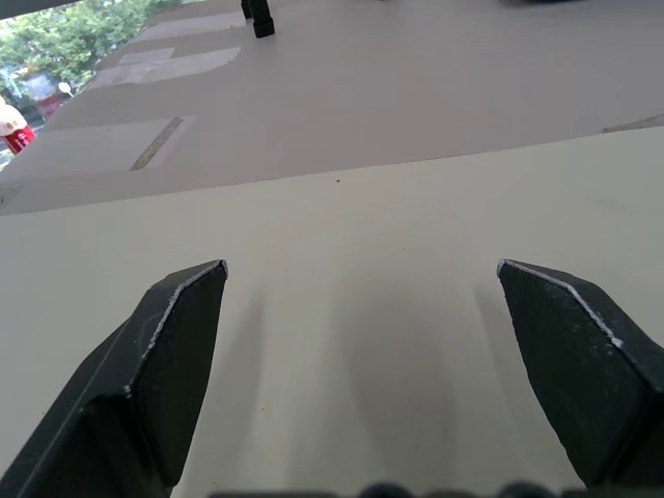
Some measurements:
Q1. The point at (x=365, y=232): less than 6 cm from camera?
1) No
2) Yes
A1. 1

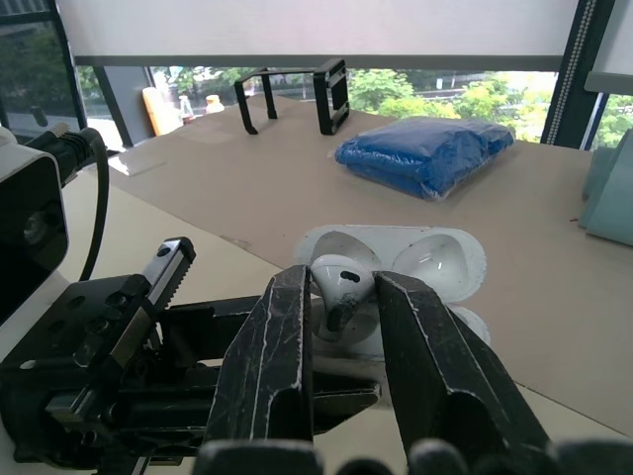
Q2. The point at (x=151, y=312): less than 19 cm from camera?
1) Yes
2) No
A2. 1

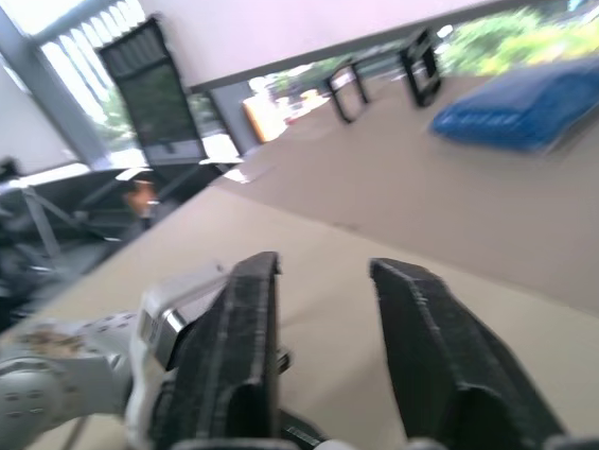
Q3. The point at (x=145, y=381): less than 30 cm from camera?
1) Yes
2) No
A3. 1

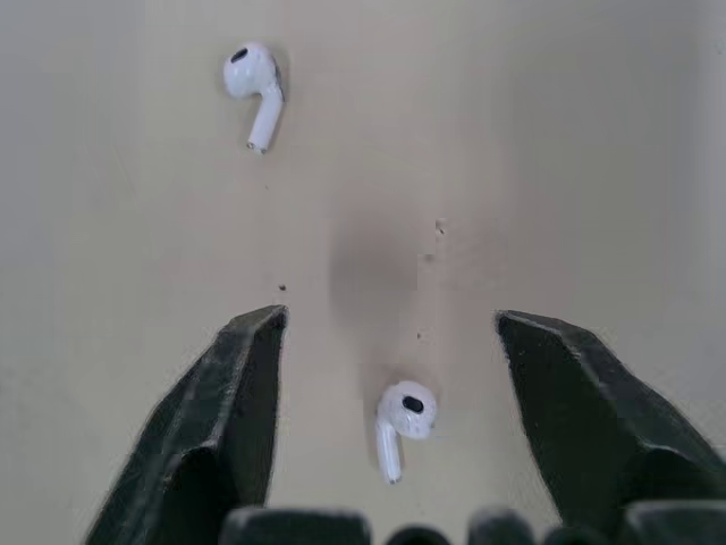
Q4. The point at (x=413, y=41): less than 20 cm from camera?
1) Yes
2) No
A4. 1

